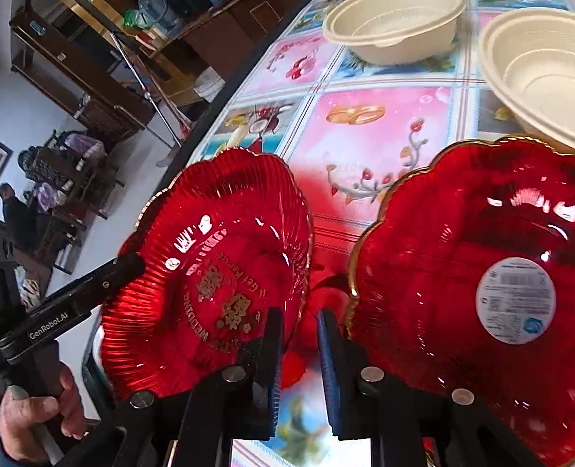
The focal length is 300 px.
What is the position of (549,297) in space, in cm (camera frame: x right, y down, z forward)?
(12.7, 3.1, 10.1)

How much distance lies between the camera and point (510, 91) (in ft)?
0.367

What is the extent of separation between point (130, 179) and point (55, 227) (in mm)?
1158

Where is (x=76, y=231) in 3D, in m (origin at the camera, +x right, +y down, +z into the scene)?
(-2.525, -0.031, 2.923)

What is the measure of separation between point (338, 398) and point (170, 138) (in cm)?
283.8

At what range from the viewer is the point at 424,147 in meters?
0.190

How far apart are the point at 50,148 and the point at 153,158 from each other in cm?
110.4

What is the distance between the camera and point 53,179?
2208 millimetres

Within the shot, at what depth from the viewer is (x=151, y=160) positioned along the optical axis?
2578 mm

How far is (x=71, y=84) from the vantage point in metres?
3.058

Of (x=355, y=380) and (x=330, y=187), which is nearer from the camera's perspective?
(x=355, y=380)

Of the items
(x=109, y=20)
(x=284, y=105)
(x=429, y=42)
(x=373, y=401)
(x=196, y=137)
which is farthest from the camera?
(x=109, y=20)

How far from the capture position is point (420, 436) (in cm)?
5.0

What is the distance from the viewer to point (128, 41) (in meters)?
1.569

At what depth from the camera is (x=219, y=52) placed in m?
1.421

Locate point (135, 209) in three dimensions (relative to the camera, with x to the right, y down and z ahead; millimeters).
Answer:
(-1289, -211, 2299)

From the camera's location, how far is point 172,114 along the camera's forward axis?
2.222 metres

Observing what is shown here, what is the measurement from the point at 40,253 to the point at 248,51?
126.67 inches

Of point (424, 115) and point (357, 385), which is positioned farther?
point (424, 115)

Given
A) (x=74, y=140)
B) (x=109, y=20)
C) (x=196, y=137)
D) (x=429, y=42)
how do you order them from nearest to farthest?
(x=429, y=42), (x=196, y=137), (x=109, y=20), (x=74, y=140)

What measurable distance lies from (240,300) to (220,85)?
1.884 m

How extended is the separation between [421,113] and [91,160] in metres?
3.150

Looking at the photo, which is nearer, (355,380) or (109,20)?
(355,380)
